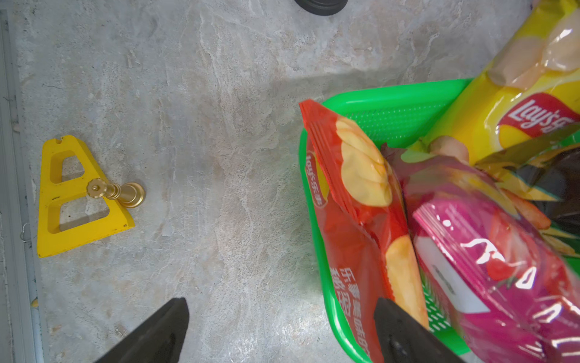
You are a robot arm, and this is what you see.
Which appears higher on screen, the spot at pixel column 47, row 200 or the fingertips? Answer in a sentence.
In the 2D image, the spot at pixel column 47, row 200 appears higher than the fingertips.

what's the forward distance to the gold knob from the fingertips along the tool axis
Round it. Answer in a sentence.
Along the gripper's pointing direction, the gold knob lies ahead of the fingertips by 15 cm.

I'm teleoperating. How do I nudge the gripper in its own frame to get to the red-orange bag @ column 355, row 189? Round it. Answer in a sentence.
In the tool frame, the red-orange bag is offset from the fingertips by 5 cm to the right, 3 cm up and 6 cm forward.

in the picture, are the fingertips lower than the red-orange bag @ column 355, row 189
Yes.

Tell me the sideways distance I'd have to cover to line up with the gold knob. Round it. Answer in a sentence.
The sideways correction needed to align the end effector with the gold knob is 18 cm to the left.

